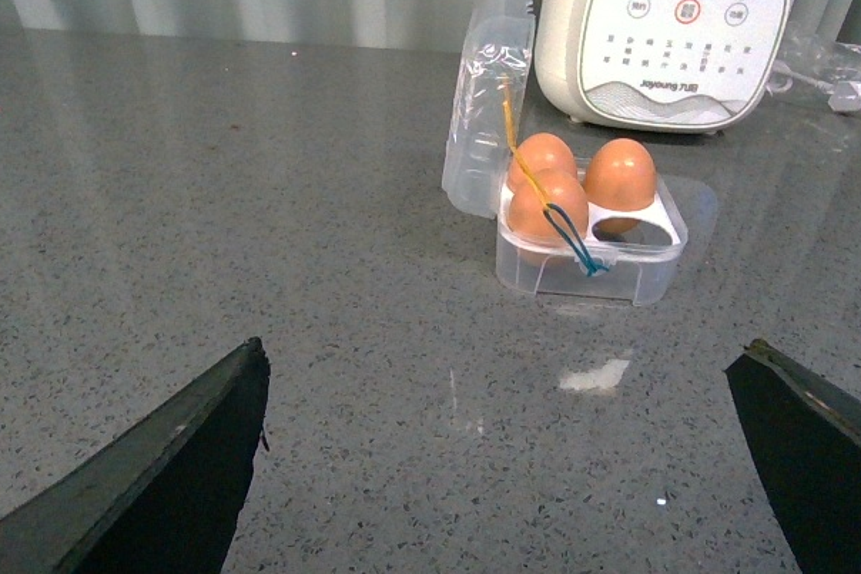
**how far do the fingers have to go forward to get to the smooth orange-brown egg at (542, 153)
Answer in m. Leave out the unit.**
0.224

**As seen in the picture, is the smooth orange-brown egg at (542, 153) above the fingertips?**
yes

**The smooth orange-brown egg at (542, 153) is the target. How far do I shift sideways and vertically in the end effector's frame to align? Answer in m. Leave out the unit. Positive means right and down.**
[0.044, 0.048]

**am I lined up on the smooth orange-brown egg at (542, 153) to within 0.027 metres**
no

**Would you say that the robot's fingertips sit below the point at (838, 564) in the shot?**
no

